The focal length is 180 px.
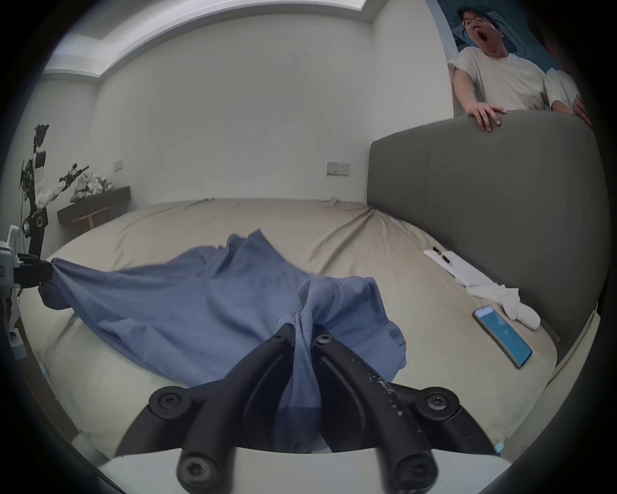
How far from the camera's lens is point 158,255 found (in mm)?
418

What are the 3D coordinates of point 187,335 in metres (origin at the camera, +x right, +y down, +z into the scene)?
(-0.160, 0.116, 0.189)

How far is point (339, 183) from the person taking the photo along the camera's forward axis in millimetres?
1353

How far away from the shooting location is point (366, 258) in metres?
0.468

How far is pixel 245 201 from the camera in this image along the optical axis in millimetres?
1217

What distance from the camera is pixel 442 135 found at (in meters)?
0.482

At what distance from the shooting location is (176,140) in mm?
1078

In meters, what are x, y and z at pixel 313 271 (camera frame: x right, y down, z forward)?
(0.010, 0.052, 0.399)

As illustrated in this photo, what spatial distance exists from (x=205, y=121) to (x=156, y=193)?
0.774m

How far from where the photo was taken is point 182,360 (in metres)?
0.152

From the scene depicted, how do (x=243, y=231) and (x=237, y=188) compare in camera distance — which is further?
(x=237, y=188)

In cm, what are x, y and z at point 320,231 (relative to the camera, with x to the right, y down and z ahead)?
(4.3, -5.8, 65.8)

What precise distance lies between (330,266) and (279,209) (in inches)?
26.13

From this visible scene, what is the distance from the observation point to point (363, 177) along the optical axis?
4.397 feet

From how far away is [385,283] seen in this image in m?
0.357

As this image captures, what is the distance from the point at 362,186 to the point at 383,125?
0.543 metres

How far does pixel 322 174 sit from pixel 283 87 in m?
0.768

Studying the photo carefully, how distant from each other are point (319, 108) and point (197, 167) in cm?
105.7

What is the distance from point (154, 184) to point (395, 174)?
1.912m

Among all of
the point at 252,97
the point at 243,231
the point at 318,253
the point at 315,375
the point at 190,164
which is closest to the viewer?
the point at 315,375

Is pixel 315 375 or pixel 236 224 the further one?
pixel 236 224

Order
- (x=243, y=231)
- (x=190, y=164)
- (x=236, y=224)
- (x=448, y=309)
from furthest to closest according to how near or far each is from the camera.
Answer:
(x=190, y=164)
(x=236, y=224)
(x=243, y=231)
(x=448, y=309)

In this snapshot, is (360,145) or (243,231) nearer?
(243,231)
